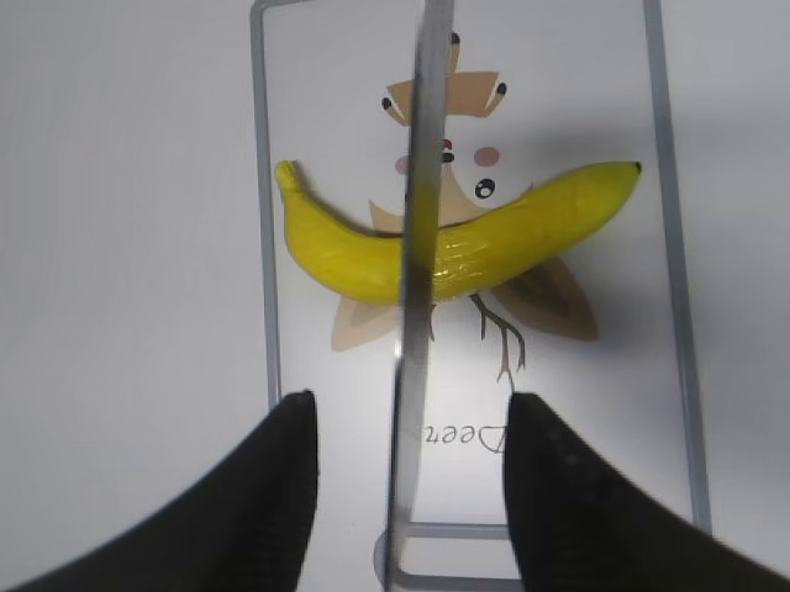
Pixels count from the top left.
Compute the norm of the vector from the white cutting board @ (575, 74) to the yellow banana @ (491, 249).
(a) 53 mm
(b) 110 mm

b

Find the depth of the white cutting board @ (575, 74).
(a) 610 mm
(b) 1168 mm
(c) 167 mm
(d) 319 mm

d

